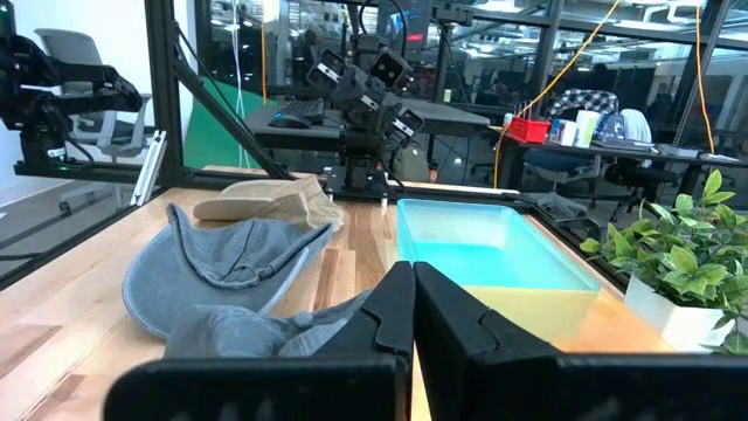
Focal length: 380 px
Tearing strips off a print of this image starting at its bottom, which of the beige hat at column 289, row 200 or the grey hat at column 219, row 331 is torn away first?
The grey hat.
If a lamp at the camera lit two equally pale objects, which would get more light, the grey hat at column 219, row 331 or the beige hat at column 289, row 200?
The grey hat.
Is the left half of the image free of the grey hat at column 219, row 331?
No.
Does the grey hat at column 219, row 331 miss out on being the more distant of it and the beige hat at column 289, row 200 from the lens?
Yes.
